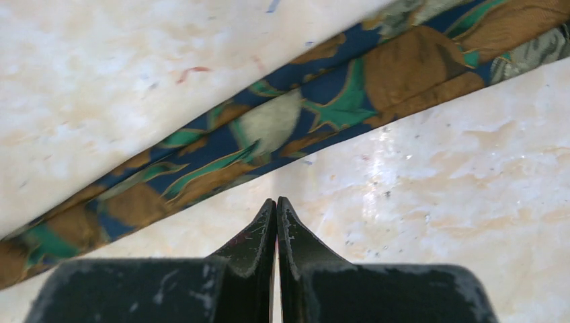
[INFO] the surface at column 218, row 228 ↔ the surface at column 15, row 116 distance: 15cm
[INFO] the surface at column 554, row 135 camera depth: 16cm
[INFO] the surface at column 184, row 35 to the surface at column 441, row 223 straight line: 19cm
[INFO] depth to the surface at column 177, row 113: 18cm
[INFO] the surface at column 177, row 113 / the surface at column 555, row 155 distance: 22cm
